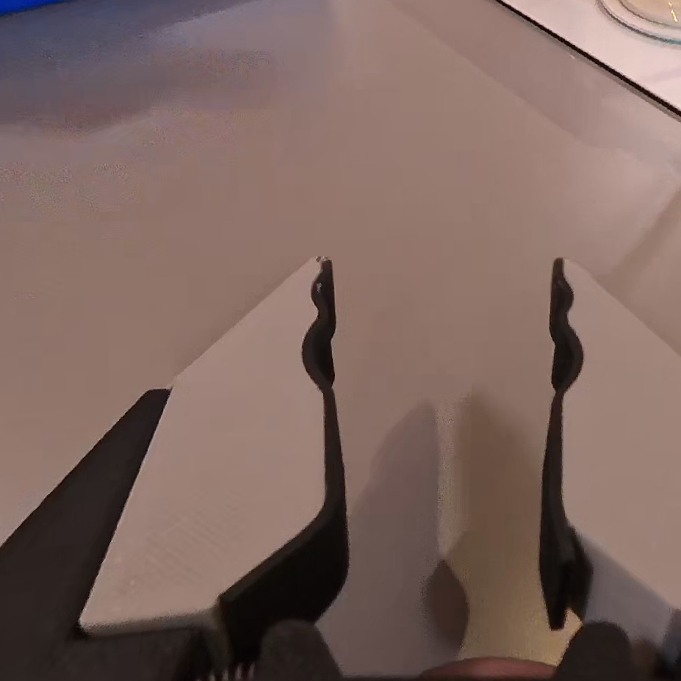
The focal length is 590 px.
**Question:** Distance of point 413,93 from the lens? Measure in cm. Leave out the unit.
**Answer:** 30.7

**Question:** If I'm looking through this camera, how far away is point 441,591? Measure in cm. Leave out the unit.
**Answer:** 17.1

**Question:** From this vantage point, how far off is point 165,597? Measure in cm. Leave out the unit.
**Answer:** 6.9

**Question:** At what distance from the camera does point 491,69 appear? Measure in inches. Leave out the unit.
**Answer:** 12.6

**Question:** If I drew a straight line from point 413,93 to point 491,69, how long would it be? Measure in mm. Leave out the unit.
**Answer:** 54

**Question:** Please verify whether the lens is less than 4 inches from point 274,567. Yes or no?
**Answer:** yes

